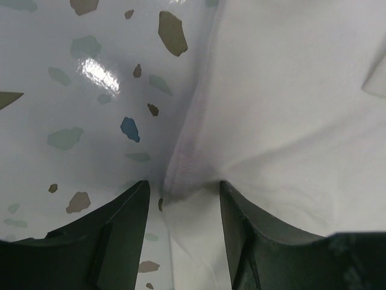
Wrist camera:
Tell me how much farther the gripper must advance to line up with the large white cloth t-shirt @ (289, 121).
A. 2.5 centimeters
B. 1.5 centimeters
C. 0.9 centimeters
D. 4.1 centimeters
A
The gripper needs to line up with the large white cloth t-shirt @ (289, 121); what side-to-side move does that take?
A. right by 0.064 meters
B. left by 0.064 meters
A
